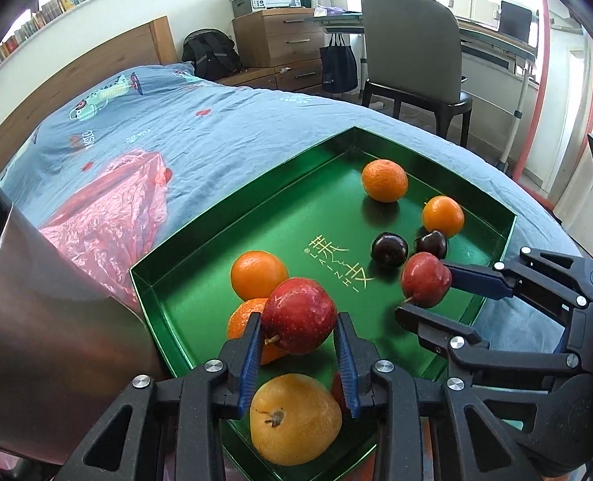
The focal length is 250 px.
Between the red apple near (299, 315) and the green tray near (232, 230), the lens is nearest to the red apple.
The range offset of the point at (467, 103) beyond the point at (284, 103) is 294 millimetres.
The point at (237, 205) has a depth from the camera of 232 millimetres.
